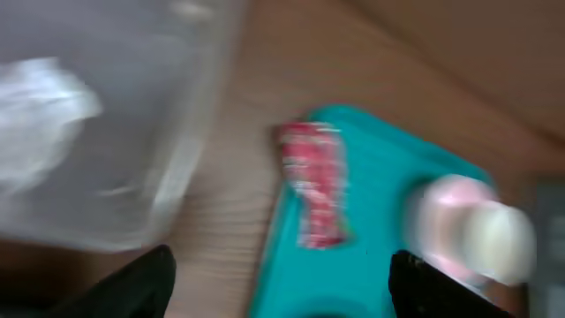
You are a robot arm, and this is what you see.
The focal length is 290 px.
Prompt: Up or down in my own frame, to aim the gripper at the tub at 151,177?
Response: down

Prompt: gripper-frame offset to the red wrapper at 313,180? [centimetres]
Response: 3.1 centimetres to the right; 7.5 centimetres down; 18.2 centimetres forward

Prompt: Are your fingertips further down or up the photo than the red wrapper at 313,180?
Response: down

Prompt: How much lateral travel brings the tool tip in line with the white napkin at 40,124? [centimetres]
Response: 19.2 centimetres to the left

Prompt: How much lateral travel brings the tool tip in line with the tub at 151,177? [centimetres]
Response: 11.8 centimetres to the left

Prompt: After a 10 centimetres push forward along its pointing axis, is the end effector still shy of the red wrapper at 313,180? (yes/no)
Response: yes

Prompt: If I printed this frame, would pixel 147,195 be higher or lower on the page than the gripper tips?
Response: higher

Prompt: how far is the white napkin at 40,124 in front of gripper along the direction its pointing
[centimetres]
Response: 14.3 centimetres

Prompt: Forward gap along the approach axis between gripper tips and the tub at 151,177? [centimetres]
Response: 15.2 centimetres

